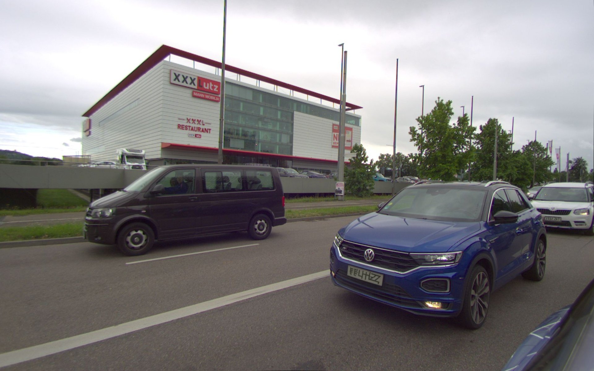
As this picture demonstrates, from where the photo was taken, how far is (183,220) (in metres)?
6.91

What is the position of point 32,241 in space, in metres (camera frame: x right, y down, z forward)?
(-6.12, 1.35, 7.20)

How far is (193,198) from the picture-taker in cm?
704

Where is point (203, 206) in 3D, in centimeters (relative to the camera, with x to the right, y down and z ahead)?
(-209, 54, 717)

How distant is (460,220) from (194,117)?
251ft

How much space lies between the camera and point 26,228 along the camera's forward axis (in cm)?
755

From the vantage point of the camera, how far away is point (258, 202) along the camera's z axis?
806 cm

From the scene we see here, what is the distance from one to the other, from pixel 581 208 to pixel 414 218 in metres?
9.15

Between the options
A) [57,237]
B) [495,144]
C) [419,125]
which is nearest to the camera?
[57,237]

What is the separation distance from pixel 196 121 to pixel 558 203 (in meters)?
73.6

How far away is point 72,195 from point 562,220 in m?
43.7

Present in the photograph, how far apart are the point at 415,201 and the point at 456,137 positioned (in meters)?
31.9

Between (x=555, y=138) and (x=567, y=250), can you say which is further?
(x=555, y=138)

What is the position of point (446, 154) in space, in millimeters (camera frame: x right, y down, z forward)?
(16657, -2855, 33258)

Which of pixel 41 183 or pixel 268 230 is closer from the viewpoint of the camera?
pixel 268 230

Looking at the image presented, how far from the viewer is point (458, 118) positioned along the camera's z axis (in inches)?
1264

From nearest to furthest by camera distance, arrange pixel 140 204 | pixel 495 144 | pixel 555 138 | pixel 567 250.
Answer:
pixel 140 204 < pixel 567 250 < pixel 495 144 < pixel 555 138

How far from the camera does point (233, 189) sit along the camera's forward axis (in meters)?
7.73

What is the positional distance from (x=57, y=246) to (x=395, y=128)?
23851mm

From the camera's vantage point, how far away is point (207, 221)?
723 centimetres

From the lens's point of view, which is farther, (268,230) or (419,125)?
(419,125)

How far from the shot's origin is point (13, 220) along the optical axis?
9.37 meters

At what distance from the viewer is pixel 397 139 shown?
25.8 metres
